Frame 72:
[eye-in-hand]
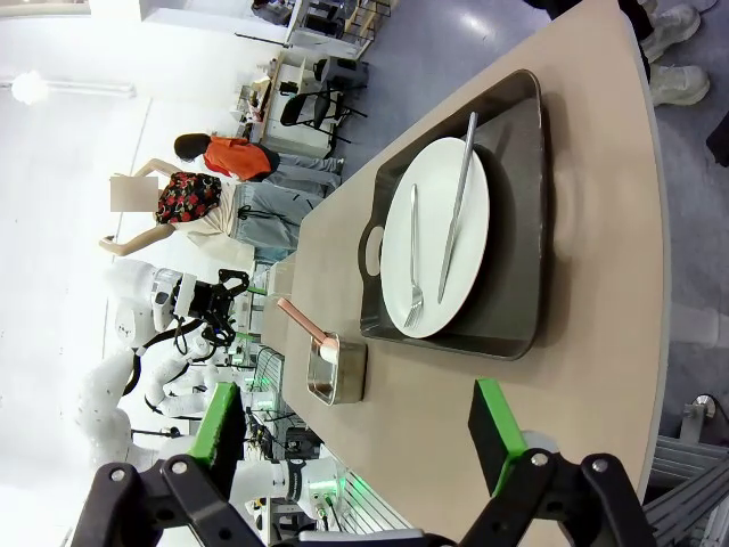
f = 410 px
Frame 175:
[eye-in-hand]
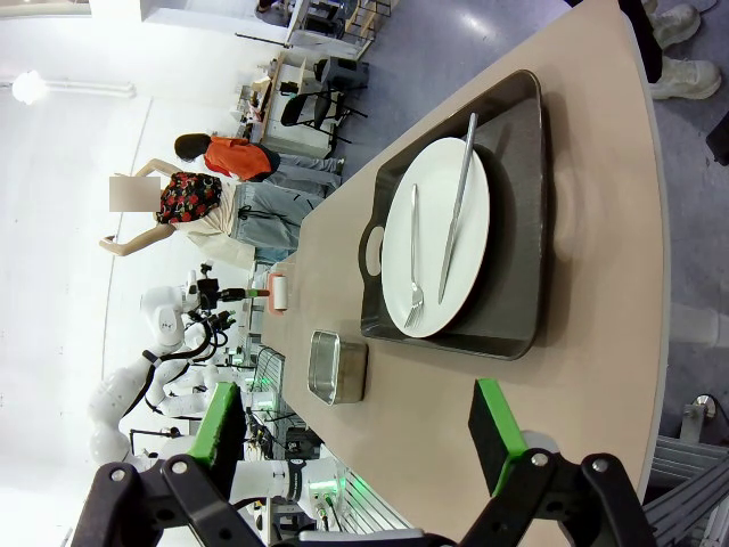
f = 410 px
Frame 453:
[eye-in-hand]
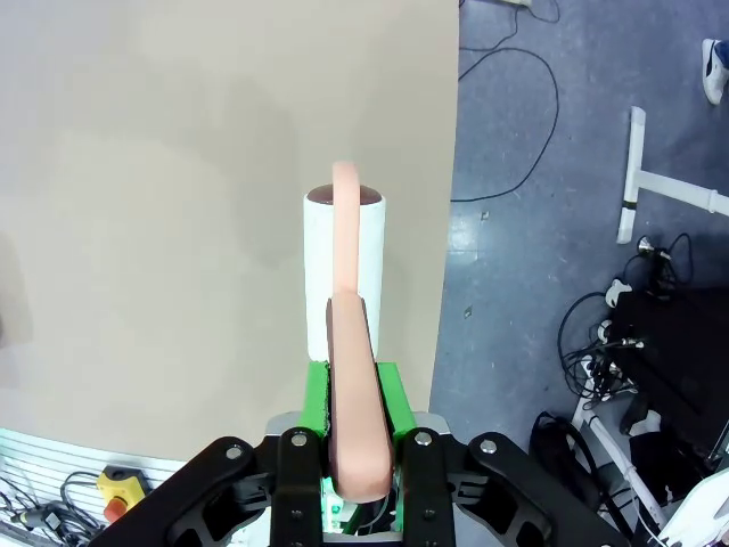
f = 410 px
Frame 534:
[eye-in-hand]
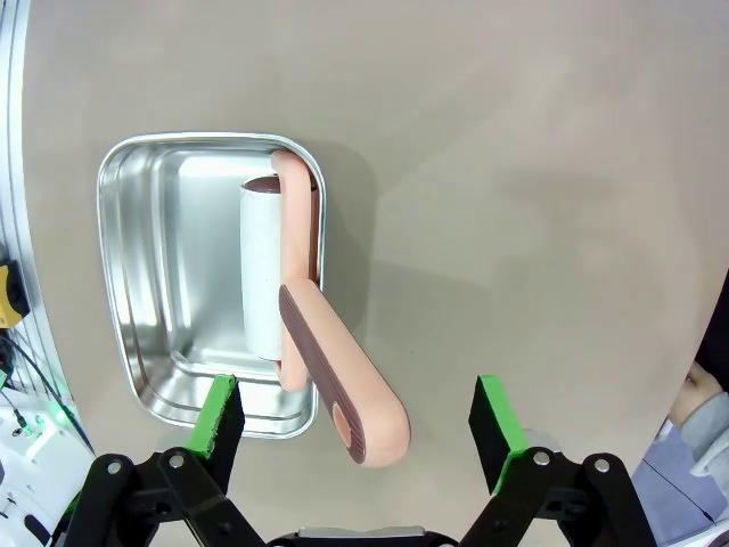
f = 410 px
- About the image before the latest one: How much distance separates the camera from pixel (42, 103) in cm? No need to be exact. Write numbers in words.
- Twenty-seven centimetres.
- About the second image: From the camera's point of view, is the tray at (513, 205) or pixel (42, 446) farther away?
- Pixel (42, 446).
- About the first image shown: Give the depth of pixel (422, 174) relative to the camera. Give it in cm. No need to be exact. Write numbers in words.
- Fifty-seven centimetres.
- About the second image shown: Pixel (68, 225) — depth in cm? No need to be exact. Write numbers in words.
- Three hundred ninety-eight centimetres.
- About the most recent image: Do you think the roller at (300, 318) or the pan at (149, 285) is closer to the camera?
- The roller.
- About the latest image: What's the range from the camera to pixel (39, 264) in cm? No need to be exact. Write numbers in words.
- Twenty-six centimetres.
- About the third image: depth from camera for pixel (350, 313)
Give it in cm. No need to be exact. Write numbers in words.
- Eighteen centimetres.
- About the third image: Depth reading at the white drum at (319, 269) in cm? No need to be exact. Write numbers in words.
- Twenty-two centimetres.
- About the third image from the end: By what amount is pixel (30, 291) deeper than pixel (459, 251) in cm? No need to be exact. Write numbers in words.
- Three hundred twenty-five centimetres.
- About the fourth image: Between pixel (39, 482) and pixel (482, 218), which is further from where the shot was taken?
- Pixel (39, 482).
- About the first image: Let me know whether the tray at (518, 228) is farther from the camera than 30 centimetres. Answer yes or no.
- Yes.
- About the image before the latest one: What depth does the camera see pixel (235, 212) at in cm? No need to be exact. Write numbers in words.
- Thirty-two centimetres.
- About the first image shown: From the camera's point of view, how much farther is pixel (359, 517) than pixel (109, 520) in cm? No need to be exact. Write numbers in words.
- Eighty-nine centimetres.
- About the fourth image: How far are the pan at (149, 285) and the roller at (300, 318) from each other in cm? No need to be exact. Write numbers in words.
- Fourteen centimetres.
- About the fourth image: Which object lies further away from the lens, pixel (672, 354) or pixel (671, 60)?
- Pixel (672, 354).
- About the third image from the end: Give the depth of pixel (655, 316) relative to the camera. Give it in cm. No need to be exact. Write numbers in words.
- Twenty-four centimetres.
